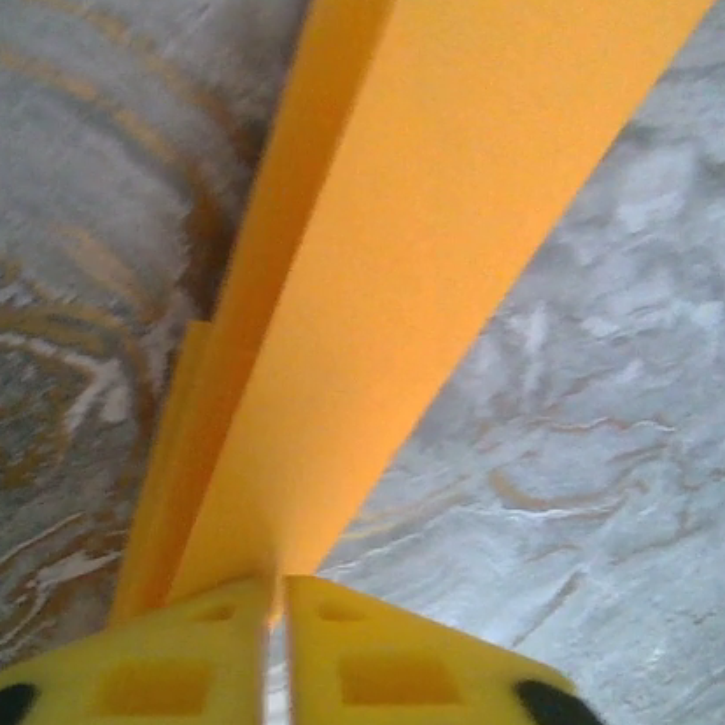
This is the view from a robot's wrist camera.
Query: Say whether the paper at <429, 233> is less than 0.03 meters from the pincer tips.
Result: no
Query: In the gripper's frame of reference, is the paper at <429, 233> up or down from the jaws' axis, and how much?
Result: up 0.049 meters
